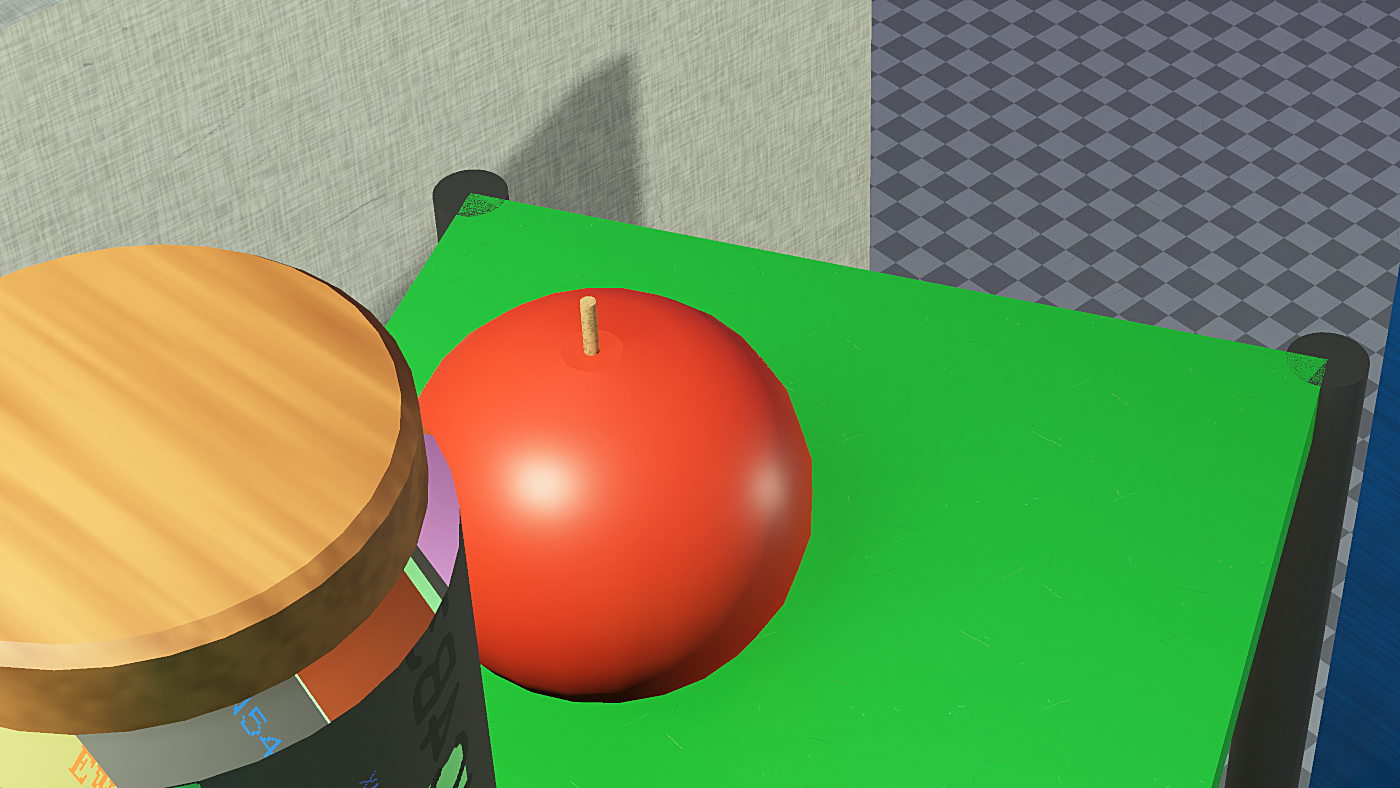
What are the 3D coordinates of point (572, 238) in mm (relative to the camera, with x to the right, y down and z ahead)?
(-25, -31, 563)

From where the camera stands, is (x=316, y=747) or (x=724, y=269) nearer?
(x=316, y=747)

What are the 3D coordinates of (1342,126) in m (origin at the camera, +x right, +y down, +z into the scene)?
(0.679, -0.282, 2.977)

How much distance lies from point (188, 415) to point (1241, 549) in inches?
8.75

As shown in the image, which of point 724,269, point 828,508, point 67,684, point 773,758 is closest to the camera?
point 67,684

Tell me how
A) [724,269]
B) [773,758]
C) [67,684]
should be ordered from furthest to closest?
[724,269] > [773,758] > [67,684]

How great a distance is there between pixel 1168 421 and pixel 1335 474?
1.68 inches

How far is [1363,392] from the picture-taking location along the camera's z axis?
1.737 ft

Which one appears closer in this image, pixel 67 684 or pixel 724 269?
pixel 67 684

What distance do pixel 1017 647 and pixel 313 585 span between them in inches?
7.43

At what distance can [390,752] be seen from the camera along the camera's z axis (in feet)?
1.118

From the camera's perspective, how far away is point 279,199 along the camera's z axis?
1.077 meters

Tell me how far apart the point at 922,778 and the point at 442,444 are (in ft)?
0.313

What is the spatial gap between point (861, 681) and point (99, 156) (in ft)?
1.963

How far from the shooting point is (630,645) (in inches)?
17.30

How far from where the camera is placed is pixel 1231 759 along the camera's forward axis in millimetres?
606

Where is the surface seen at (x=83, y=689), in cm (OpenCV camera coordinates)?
(-6.9, 3.3, 31.4)

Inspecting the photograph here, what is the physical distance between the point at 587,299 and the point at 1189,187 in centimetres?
253.8

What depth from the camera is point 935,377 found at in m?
0.530

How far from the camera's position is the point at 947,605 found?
48.7 cm

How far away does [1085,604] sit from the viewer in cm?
48.6

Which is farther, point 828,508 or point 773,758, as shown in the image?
point 828,508

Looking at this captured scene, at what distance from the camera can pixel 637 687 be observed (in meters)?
0.449
